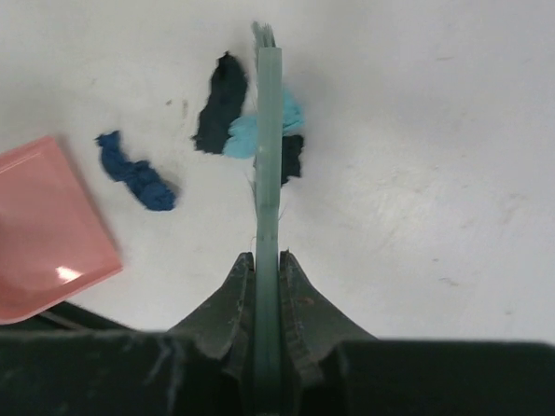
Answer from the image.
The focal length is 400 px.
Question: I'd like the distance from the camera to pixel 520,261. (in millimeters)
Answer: 358 mm.

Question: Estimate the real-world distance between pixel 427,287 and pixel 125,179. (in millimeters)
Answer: 304 mm.

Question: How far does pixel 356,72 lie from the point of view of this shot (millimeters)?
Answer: 350 mm.

